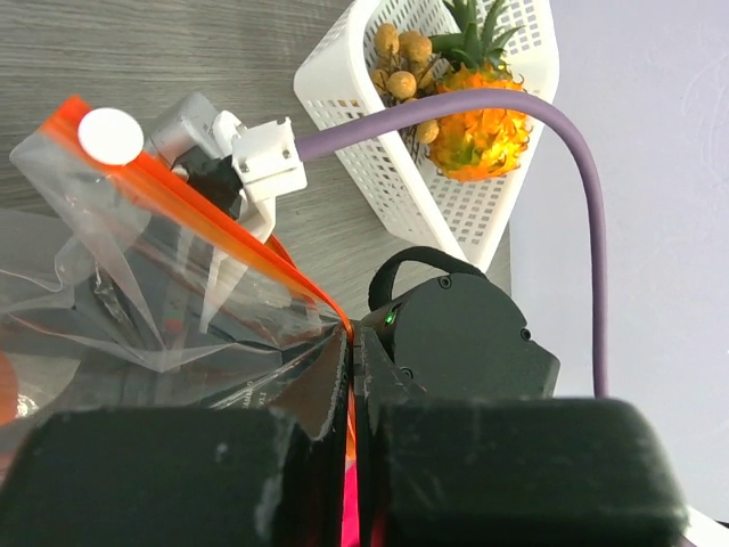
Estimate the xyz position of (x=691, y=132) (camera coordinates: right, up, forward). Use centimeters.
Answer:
(44.6, 19.6, 60.4)

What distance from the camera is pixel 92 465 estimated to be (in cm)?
3.1

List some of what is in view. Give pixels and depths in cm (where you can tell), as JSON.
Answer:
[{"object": "clear zip-top bag", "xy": [137, 285]}, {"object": "pineapple", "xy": [478, 131], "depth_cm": 41.0}, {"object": "white mesh basket", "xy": [376, 182]}]

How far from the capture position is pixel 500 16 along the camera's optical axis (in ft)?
1.73

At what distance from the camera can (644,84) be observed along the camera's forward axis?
62.2 centimetres

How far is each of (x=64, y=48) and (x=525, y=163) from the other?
0.42 m

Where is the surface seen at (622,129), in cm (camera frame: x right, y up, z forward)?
(37.8, 21.6, 65.1)

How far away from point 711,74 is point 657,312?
0.34m

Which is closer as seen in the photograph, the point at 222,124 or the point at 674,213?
the point at 222,124

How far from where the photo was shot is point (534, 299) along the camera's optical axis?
31.53 inches

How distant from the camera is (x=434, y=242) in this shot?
395 mm

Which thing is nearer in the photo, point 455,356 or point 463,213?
point 455,356

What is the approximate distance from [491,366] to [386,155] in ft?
0.73

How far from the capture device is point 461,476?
0.03m

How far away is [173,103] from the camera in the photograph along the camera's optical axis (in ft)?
0.95

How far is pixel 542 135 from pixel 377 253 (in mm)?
422

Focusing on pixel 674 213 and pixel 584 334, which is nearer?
pixel 674 213

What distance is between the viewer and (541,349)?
0.16 metres
